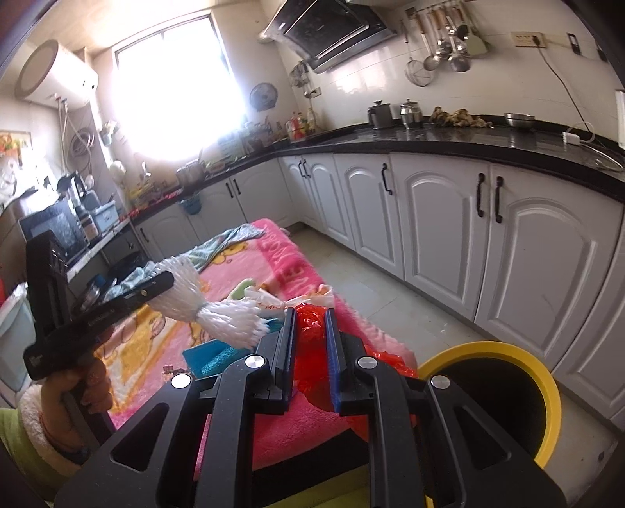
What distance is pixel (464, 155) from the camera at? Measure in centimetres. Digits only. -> 49.7
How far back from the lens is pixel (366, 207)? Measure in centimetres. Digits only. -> 108.0
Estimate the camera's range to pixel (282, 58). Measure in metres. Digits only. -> 1.884
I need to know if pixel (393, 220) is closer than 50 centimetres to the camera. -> No
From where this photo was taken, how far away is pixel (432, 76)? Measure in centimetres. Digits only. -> 84.8
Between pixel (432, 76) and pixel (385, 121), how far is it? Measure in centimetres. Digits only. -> 42.8
